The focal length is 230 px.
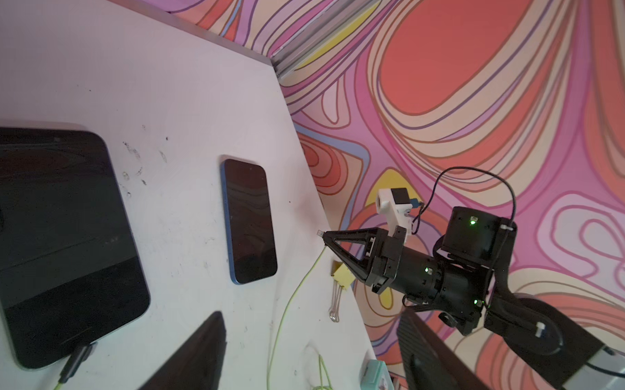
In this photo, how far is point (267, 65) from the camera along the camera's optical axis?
17.81 inches

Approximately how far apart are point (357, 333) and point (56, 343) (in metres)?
0.420

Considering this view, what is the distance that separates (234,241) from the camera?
27.2 centimetres

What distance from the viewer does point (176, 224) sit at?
23.1cm

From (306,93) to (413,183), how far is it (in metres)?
0.290

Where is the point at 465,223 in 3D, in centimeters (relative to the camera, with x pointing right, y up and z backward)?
(19.5, -3.5, -29.5)

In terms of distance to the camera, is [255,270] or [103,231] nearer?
[103,231]

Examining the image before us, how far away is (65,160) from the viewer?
0.567 feet

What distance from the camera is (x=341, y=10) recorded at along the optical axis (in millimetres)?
426

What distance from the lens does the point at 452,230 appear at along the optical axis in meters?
0.304

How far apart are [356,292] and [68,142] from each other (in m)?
0.530

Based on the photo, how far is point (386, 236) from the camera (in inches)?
12.79

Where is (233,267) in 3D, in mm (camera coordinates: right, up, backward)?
(-90, -78, -262)

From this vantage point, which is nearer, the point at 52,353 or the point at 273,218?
the point at 52,353

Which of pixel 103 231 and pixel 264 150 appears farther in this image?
pixel 264 150

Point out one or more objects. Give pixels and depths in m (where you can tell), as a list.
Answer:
- binder clip (342, 275)
- wired earphones (278, 331): 0.294 m

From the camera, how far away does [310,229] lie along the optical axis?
41.7 centimetres

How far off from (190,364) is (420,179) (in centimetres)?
44.2
